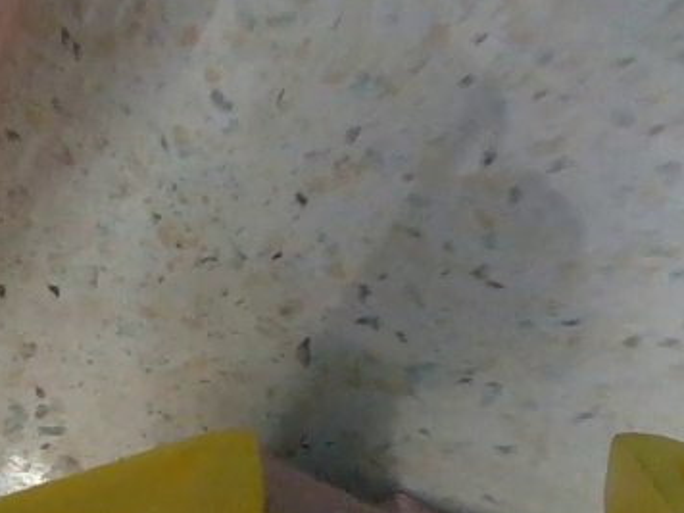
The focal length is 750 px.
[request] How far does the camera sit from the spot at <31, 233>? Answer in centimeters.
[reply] Roughly 10.8 centimeters
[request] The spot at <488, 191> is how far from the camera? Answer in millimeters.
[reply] Roughly 106 millimeters
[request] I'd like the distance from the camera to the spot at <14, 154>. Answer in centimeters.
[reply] Roughly 10.5 centimeters
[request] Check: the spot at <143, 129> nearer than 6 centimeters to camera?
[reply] No
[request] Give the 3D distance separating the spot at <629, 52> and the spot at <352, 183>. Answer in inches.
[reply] Roughly 1.7 inches
